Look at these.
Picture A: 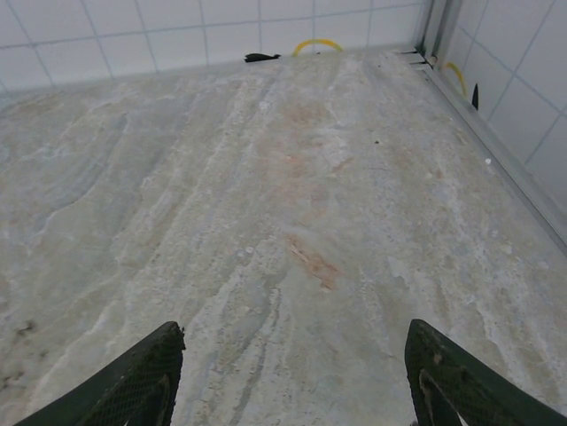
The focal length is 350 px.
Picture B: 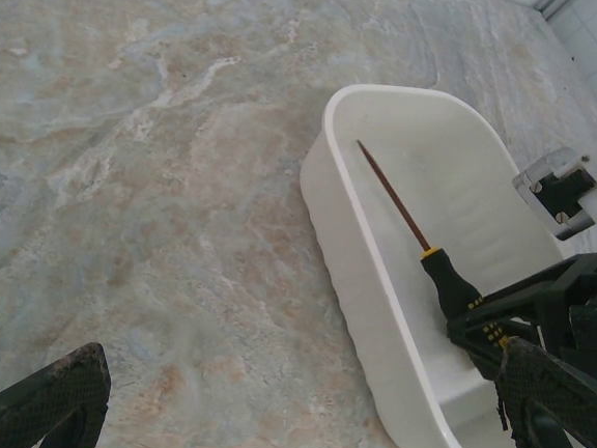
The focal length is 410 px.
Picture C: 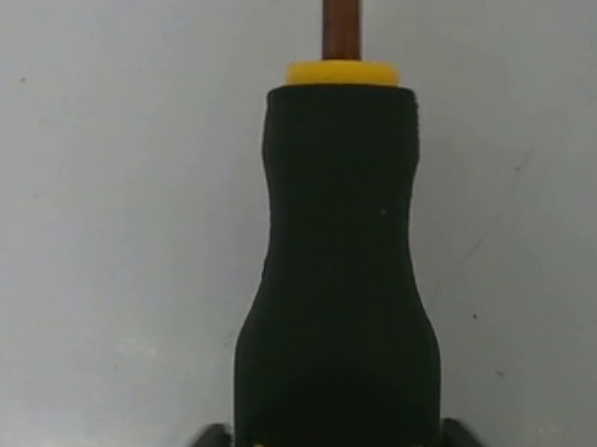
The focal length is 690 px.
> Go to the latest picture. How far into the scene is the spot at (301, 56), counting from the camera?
10.3 centimeters.
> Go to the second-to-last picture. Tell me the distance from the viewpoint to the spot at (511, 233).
30.5 centimeters.
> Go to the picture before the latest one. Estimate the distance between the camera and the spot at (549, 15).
73.8 centimeters.
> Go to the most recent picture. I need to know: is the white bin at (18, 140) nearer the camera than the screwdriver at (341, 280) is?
No.
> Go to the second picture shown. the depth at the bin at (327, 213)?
24.9 centimeters.
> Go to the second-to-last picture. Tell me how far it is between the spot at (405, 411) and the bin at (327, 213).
11.7 centimeters.
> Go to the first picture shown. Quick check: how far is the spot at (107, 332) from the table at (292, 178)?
18.6 centimeters.
